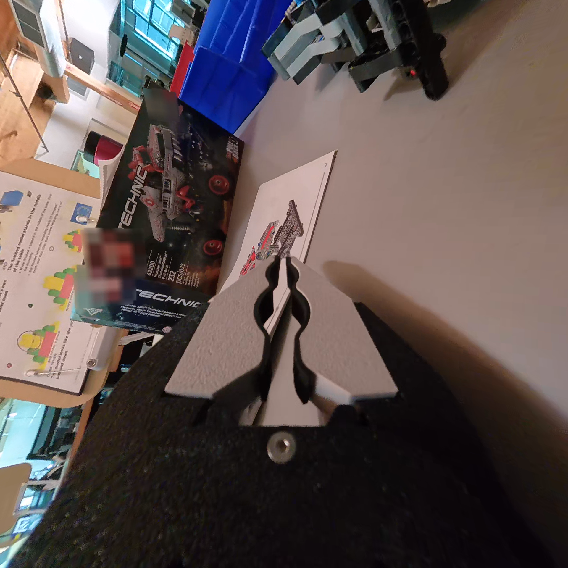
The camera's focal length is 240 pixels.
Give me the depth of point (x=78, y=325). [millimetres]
350 millimetres
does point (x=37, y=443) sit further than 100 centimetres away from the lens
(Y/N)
Y
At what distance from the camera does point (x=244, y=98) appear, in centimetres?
38.1 centimetres
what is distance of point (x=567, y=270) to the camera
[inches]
2.9 inches
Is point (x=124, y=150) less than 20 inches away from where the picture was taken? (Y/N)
Y
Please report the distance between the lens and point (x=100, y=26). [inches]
179.3 inches
